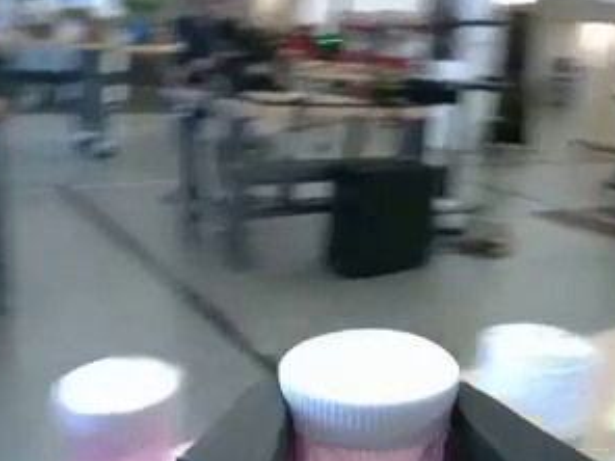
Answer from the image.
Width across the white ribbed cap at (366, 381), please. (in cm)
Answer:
2.4 cm
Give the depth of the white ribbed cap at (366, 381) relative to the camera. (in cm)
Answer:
9.6 cm
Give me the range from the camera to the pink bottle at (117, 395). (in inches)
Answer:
6.2 in
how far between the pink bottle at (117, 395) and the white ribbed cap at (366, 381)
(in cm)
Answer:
8.1 cm
